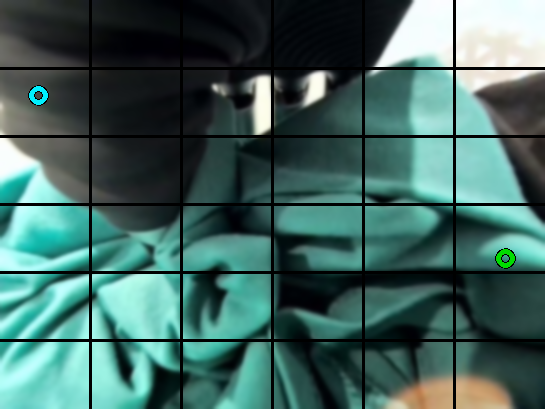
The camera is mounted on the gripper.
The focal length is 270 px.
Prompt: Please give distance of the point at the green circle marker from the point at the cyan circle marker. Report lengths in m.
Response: 0.137m

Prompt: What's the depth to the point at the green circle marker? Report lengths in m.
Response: 0.085m

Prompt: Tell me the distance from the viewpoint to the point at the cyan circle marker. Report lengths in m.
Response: 0.060m

